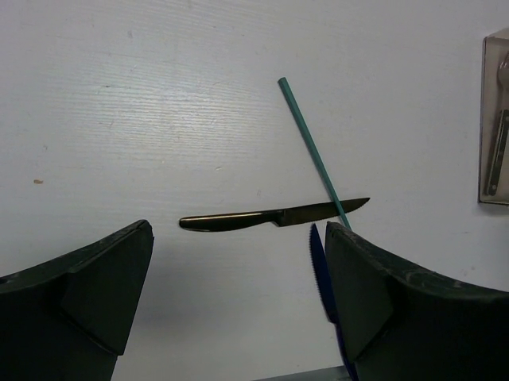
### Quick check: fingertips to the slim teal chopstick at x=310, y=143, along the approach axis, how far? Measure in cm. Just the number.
17.3

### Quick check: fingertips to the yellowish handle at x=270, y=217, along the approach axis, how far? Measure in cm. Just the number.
10.6

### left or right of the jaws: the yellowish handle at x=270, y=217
right

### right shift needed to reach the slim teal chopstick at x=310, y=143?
Yes

